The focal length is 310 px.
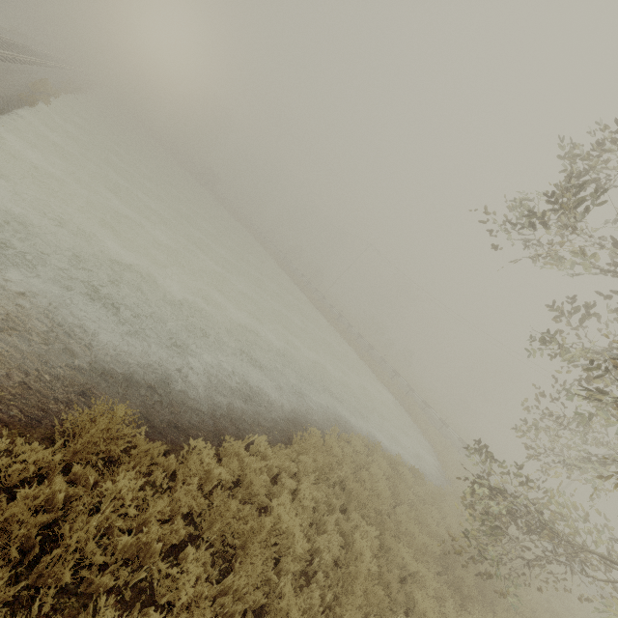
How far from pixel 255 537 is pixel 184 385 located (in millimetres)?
3609

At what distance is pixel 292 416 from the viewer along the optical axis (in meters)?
9.62

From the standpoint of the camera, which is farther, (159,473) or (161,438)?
(161,438)

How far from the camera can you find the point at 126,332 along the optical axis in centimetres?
720

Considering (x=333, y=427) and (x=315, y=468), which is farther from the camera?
(x=333, y=427)

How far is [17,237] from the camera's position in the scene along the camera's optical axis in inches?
288

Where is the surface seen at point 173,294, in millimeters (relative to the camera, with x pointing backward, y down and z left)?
(-11086, -537, 4867)

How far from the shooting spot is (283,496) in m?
5.64

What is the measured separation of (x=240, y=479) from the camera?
5914 mm

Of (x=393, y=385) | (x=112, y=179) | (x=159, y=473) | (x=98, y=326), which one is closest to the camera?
(x=159, y=473)

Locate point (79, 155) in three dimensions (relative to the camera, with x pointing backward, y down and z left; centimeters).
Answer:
(-1764, -874, 1309)

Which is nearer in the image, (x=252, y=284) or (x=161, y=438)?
(x=161, y=438)

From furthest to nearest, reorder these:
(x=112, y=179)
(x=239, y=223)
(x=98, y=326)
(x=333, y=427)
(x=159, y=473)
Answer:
1. (x=239, y=223)
2. (x=112, y=179)
3. (x=333, y=427)
4. (x=98, y=326)
5. (x=159, y=473)

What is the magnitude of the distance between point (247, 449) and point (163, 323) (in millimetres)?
4325

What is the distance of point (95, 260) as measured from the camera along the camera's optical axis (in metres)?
9.06

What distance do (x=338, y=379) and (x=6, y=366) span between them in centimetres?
1488

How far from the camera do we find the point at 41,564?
2.70 metres

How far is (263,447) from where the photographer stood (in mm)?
6641

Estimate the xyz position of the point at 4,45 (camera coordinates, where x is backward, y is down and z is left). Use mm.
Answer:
(-20516, -17470, 20227)
